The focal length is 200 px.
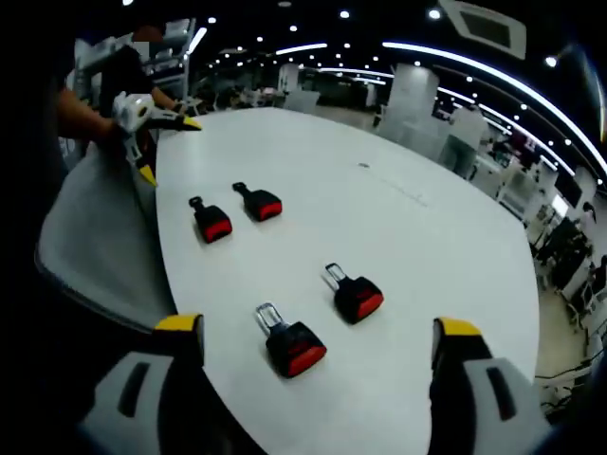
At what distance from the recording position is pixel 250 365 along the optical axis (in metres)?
0.174

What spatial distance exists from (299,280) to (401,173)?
1.907 ft

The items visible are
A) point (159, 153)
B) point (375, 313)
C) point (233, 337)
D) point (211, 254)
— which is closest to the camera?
point (233, 337)

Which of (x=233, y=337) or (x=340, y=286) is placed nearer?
(x=233, y=337)

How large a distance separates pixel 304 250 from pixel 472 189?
36.27 inches

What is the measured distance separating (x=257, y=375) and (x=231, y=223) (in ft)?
0.857

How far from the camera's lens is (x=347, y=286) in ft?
0.776

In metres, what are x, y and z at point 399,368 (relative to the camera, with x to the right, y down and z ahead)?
(0.106, 0.162, 0.180)

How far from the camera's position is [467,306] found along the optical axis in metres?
0.246

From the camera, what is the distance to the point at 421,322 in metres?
0.228

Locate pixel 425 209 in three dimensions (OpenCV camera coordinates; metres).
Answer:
(0.303, -0.059, 0.466)

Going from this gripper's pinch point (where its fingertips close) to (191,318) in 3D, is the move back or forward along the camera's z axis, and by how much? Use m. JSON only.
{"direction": "back", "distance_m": 0.052}

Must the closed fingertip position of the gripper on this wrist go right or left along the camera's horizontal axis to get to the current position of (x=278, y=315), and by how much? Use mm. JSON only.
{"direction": "left", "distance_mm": 43}

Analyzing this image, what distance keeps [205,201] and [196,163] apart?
26.8cm

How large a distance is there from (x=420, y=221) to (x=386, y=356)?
0.332m

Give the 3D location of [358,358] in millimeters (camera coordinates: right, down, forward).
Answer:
(55, 145, 192)

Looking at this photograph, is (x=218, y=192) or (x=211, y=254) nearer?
(x=211, y=254)

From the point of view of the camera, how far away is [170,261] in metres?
0.262

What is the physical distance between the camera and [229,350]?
183mm

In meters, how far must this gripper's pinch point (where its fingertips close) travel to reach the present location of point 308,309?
0.118

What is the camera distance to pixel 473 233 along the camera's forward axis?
16.39 inches

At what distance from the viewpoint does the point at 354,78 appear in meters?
4.962

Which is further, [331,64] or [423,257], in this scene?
[331,64]

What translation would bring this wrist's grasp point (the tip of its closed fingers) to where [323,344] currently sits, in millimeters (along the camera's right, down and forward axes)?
(10, 55, 60)

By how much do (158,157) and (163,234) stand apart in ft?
1.853

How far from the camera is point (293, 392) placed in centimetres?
15.7

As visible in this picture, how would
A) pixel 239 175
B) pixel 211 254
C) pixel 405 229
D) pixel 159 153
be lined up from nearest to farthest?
pixel 211 254, pixel 405 229, pixel 239 175, pixel 159 153
